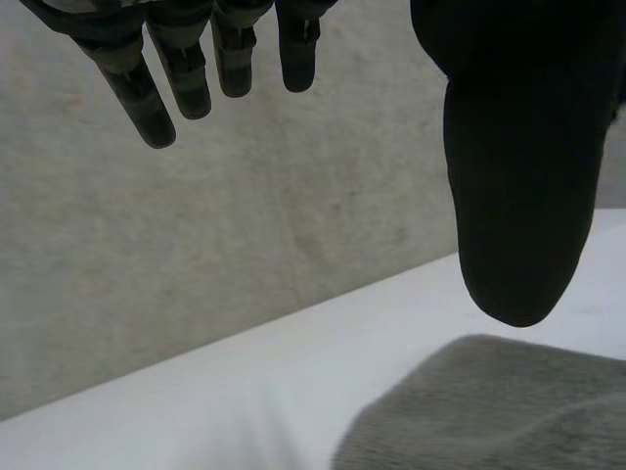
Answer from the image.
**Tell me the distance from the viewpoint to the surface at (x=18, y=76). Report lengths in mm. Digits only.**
513

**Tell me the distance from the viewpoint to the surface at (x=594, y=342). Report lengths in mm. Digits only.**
342

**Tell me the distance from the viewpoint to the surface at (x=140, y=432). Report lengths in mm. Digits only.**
406

